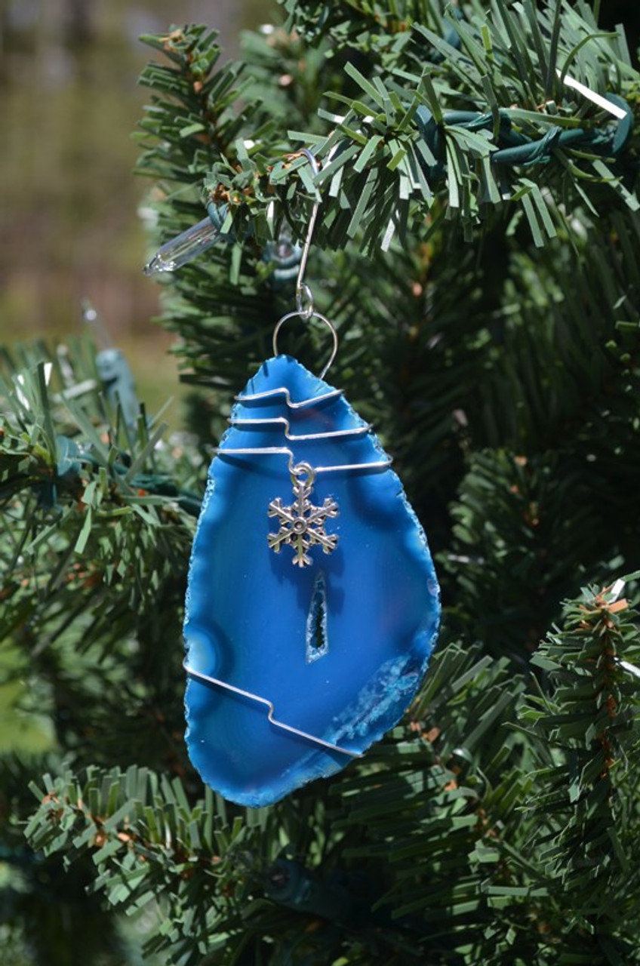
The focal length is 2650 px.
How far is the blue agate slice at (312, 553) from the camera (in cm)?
54.8
